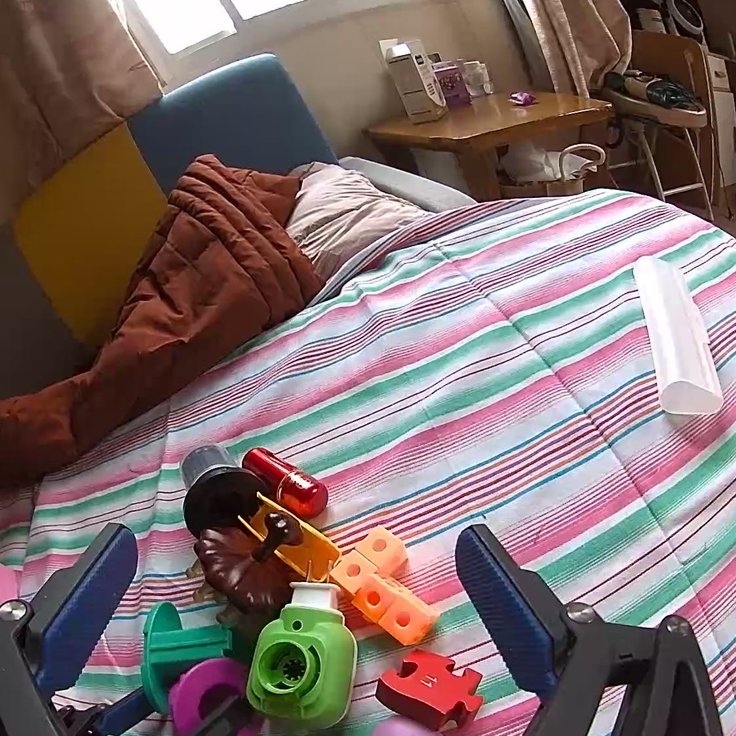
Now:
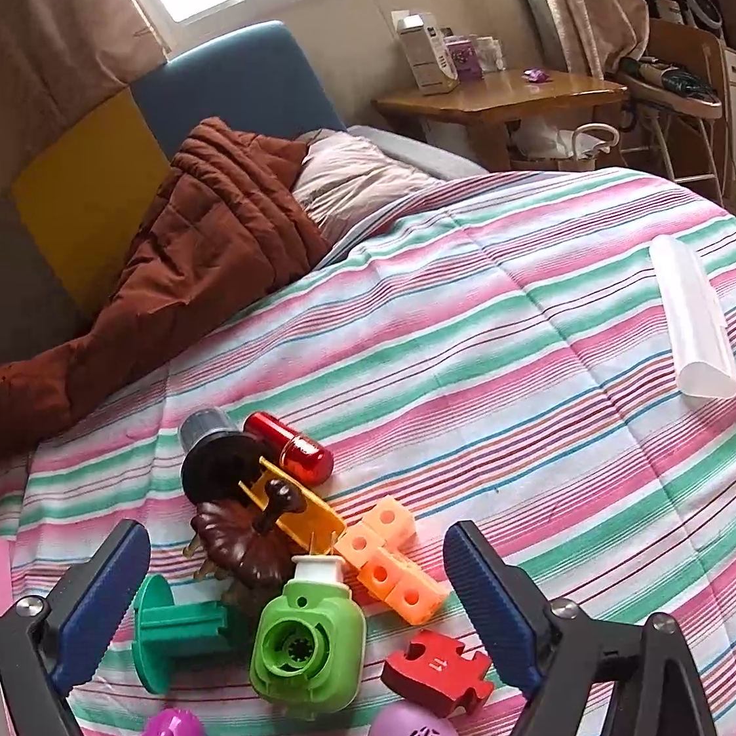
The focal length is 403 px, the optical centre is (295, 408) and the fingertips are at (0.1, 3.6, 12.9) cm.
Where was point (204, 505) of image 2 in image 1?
[205, 532]
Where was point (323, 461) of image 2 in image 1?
[318, 494]
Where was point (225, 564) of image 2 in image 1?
[222, 588]
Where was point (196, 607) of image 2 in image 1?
[202, 631]
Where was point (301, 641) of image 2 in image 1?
[295, 661]
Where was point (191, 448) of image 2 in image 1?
[192, 484]
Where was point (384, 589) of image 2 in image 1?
[377, 612]
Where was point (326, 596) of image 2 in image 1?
[320, 621]
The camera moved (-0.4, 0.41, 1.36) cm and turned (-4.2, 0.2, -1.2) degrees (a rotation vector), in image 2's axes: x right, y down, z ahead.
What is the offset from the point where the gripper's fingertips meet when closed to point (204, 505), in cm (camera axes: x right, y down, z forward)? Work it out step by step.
Same point in image 1: (205, 532)
Lens distortion: small
Without the rotation = (205, 532) rotated by (4.2, -0.2, 1.2) degrees = (203, 499)
Parallax in y = 499 − 505 = -6 px, too small to triangulate
Depth ≈ 20.3 cm
Right of the camera ≈ -4.8 cm
Down from the camera ≈ 5.1 cm
Offset = (right, down, depth) − fingertips = (-4.8, 5.1, 20.3) − (0.1, 3.6, 12.9) = (-4.9, 1.5, 7.4) cm
Between the fingers? no
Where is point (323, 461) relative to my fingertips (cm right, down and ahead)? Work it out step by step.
Same point in image 1: (318, 494)
Lens distortion: small
Without the rotation = (318, 494) rotated by (4.2, -0.2, 1.2) degrees = (315, 464)
Parallax in x = 315 − 323 = -8 px, too small to triangulate
Depth ≈ 23.3 cm
Right of the camera = (x − centre x) × depth / focal length = (323 − 295) × 23.3 / 403 = 1.6 cm
Down from the camera = (y − centre y) × depth / focal length = (461 − 408) × 23.3 / 403 = 3.1 cm
Offset = (right, down, depth) − fingertips = (1.6, 3.1, 23.3) − (0.1, 3.6, 12.9) = (1.5, -0.5, 10.4) cm
Between the fingers? no
